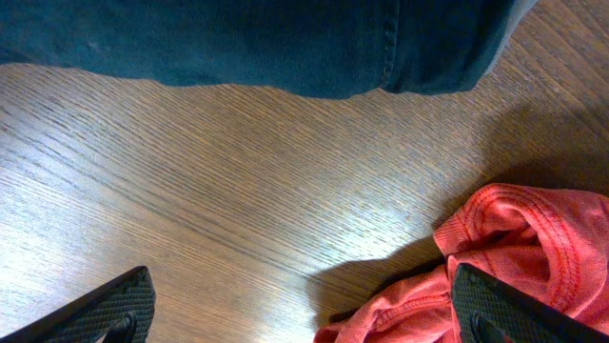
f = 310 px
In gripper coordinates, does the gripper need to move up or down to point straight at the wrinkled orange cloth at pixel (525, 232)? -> Down
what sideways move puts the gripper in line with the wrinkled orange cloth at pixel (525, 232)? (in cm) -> Right 11.5 centimetres
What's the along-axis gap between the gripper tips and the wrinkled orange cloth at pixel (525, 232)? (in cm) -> 5.8 centimetres
